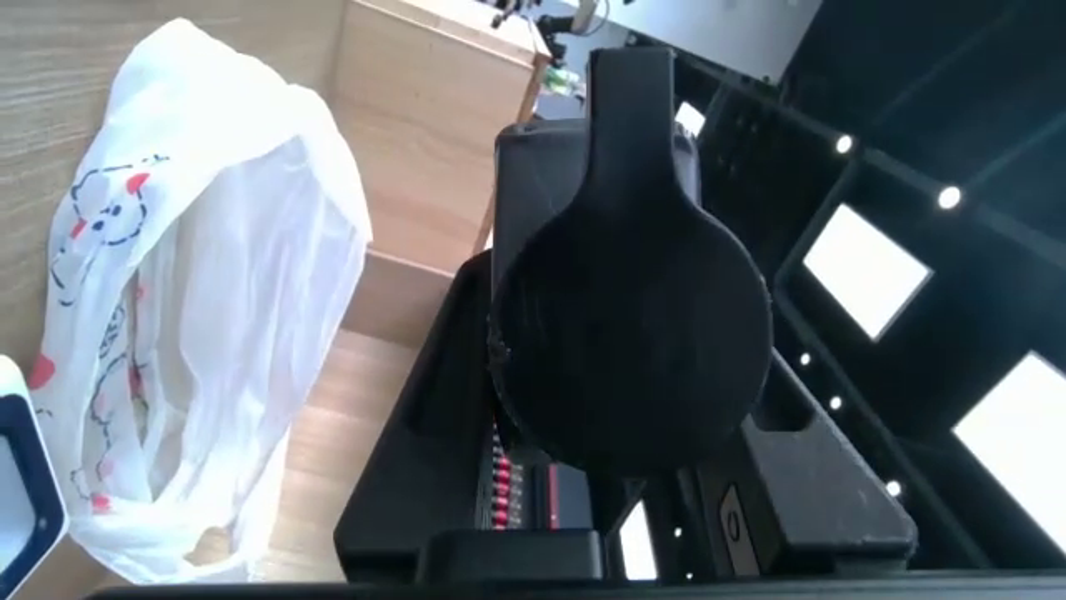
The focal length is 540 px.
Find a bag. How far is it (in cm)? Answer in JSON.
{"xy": [209, 239], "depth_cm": 41.6}
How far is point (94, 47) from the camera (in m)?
0.282
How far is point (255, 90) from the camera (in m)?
0.316
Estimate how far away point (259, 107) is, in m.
0.304
